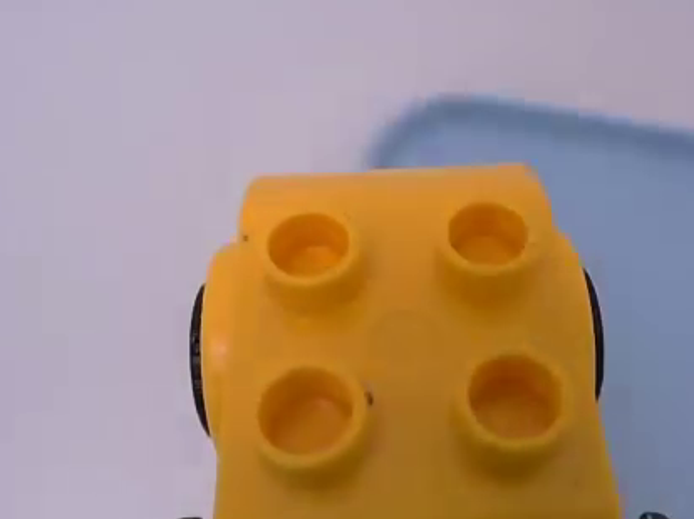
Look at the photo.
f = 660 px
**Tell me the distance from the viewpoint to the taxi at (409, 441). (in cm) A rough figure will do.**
around 7 cm

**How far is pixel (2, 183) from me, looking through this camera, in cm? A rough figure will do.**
around 23 cm

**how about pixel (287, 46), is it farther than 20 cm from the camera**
yes

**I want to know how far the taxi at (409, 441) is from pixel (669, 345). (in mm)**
around 167 mm

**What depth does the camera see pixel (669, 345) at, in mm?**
around 203 mm

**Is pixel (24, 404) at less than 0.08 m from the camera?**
no

